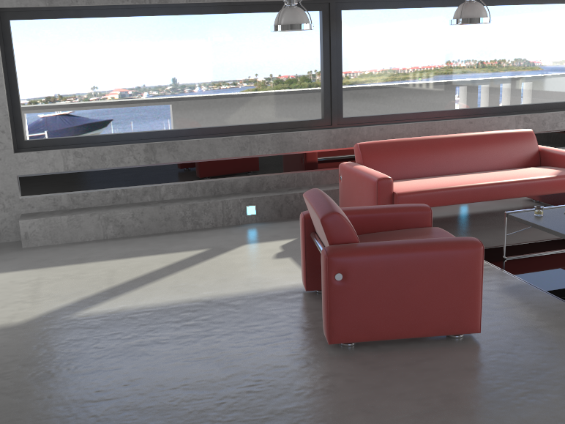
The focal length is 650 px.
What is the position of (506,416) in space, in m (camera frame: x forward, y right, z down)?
(3.44, 1.17, 1.07)

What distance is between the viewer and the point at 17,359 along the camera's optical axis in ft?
13.9

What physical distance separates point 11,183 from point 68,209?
0.66 m

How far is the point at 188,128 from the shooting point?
746 centimetres

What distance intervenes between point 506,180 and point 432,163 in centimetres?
88

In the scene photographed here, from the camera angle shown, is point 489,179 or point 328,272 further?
point 489,179

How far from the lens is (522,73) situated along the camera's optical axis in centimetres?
857

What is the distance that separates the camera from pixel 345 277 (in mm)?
4120

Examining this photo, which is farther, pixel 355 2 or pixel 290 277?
pixel 355 2

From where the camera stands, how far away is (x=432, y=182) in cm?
674

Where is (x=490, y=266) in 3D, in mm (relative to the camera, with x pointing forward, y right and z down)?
(5740, 1817, 473)

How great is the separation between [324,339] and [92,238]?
11.6 feet

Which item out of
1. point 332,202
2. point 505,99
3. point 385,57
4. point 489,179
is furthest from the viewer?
point 505,99

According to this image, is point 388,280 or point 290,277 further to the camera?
point 290,277

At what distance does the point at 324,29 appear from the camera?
7625 mm

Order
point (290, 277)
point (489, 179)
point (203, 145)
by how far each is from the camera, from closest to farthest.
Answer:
point (290, 277) < point (489, 179) < point (203, 145)

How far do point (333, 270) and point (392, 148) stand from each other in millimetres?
3426

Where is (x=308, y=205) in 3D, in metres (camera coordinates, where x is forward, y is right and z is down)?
(4.79, 0.19, -0.05)

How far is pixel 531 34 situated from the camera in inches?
334

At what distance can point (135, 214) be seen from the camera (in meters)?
7.05

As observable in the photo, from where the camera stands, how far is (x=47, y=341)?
14.7 ft

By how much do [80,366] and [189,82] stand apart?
4082mm

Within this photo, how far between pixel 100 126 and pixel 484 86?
4.84m
